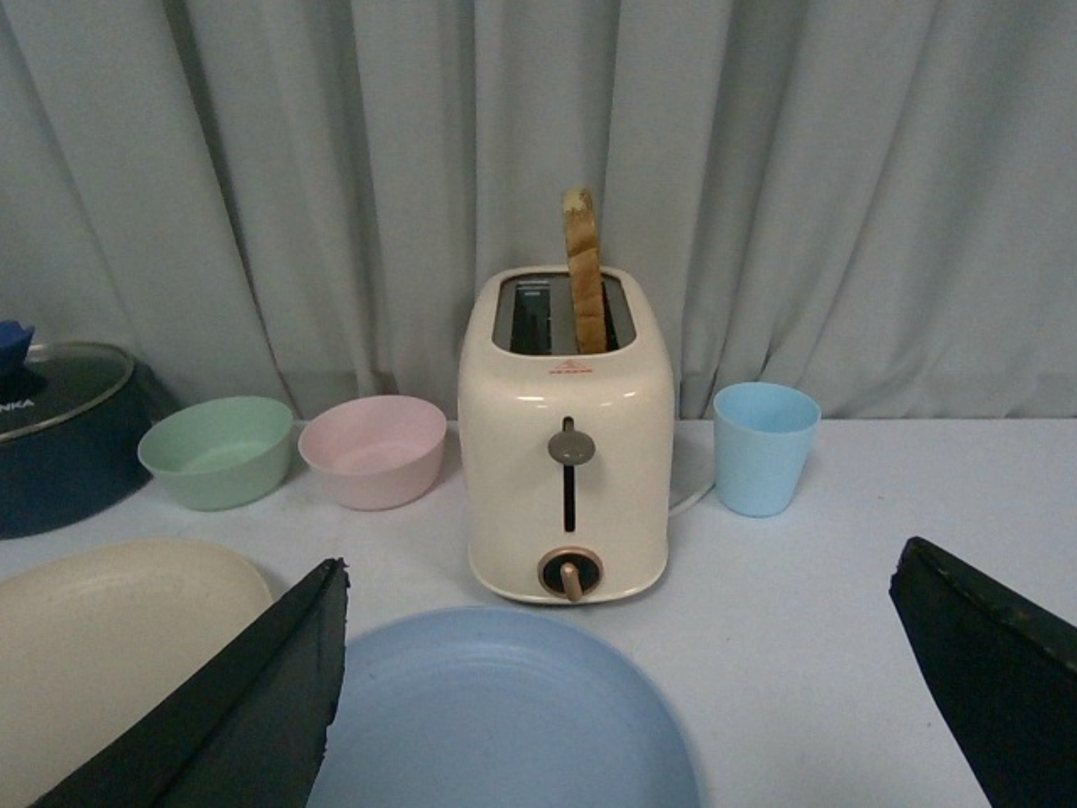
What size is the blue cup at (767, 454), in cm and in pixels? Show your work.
Actual size ~ 10.1 cm
Opposite edges: (767, 382), (767, 515)
Apparent size = 515 - 382 = 133 px
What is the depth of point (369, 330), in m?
0.564
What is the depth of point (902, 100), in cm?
44.8
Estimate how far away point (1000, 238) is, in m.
0.506
